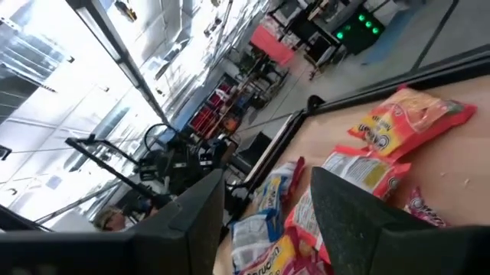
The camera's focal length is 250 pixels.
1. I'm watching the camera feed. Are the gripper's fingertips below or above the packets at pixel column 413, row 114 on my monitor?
The gripper's fingertips appear below the packets at pixel column 413, row 114 in the image.
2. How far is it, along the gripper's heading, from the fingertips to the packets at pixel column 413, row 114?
Still 22cm.
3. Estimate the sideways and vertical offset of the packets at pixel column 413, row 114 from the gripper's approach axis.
It's 22cm right and 3cm down in the gripper's frame.
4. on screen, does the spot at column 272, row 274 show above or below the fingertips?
The spot at column 272, row 274 appears below the fingertips in the photo.
